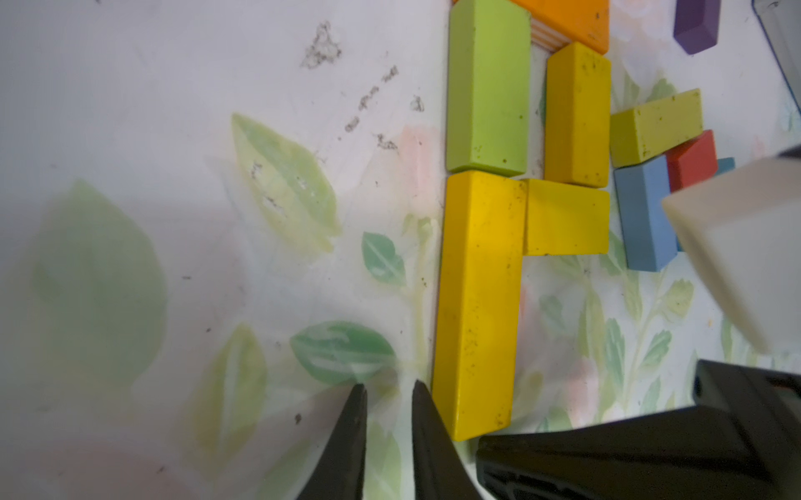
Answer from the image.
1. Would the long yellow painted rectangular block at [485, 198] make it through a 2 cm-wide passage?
no
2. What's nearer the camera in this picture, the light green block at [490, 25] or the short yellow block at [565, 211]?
That would be the light green block.
